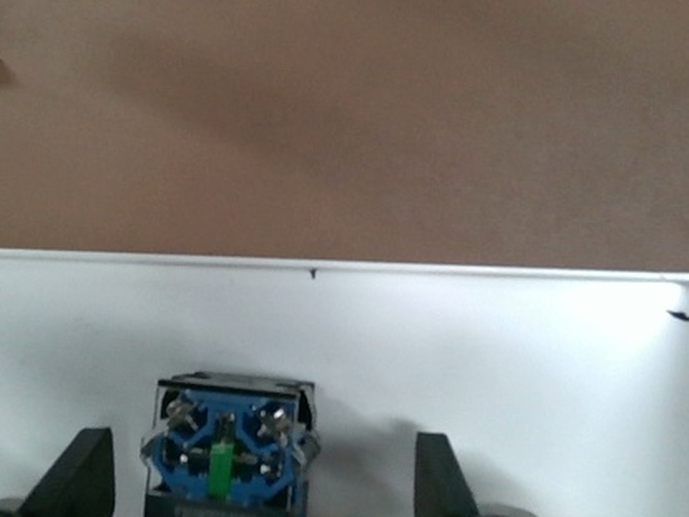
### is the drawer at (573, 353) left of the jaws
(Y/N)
N

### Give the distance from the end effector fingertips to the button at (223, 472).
0.022 meters

